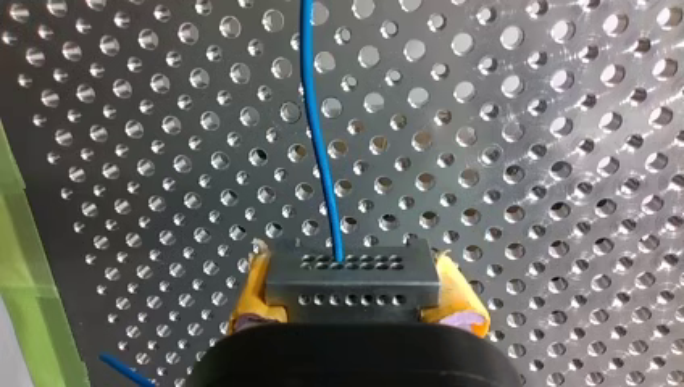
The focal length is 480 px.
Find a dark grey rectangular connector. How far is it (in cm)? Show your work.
Location: (376, 287)
Edge pixels: (266, 283), (437, 280)
Size in the image = √((437 - 266)² + (283 - 280)²) = 171 px
True size ≈ 4.0 cm
Distance from the camera = focal length × true size / size in the image = 480 × 4.0 / 171 = 11.2 cm
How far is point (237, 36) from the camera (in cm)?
21.8
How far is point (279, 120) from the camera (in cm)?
23.0
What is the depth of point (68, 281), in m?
0.28
